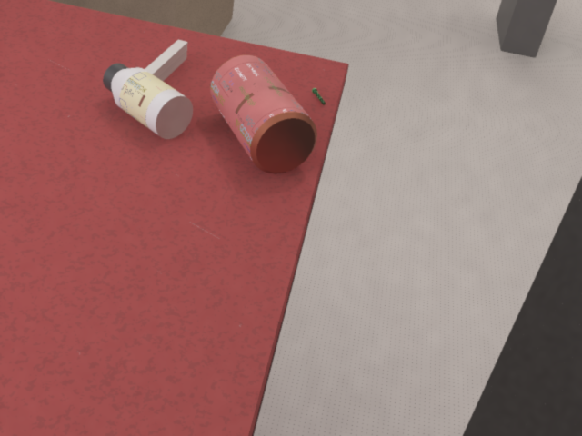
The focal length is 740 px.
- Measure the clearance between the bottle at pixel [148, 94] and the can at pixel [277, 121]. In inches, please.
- 1 inch.
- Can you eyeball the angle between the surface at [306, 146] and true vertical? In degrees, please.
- 0°.
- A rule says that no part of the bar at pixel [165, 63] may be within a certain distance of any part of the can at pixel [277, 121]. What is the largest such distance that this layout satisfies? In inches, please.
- 3 inches.
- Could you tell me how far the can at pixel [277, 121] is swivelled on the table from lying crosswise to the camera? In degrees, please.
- 67°.
